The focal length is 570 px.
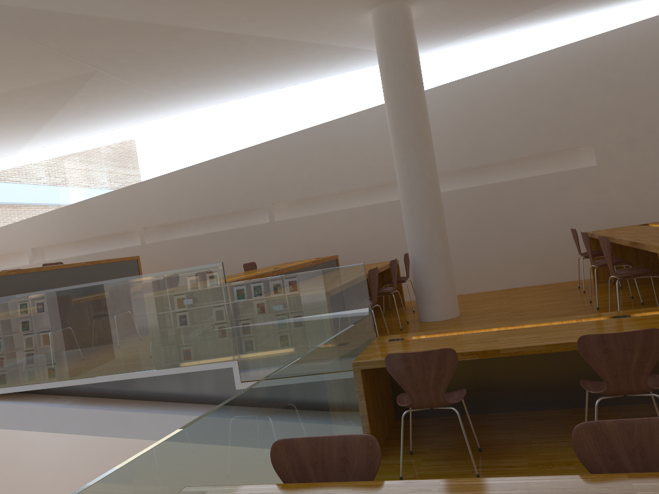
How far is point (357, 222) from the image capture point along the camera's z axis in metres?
7.92

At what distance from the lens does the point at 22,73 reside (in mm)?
6537

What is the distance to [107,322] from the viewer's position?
462 centimetres

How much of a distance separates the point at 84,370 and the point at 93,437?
5489 mm

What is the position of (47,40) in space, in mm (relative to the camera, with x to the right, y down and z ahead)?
(-2877, -2109, 5818)

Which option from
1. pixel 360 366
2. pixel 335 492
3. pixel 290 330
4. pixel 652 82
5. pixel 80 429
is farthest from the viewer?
pixel 652 82

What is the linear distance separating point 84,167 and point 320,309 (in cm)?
663

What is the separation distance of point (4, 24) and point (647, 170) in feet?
23.5

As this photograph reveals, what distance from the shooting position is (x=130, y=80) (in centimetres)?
713

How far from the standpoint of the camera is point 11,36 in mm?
5642

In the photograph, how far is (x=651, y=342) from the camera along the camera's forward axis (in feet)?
8.87

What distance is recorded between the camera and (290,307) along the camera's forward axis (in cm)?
429

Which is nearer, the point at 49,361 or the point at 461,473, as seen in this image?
the point at 461,473

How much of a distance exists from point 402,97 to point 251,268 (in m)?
3.03

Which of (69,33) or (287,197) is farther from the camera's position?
(287,197)

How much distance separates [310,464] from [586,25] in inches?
276

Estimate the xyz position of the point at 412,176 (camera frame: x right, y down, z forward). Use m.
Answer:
(0.84, -0.71, 5.78)

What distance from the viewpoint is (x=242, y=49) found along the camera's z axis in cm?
668

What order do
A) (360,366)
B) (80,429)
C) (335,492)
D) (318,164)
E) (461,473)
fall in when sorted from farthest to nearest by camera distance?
(318,164) → (80,429) → (360,366) → (461,473) → (335,492)

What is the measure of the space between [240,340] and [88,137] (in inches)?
248

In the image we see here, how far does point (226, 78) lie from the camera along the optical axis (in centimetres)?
750

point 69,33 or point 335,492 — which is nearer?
point 335,492

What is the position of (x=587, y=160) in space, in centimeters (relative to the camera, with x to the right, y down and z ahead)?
(327, -110, 725)
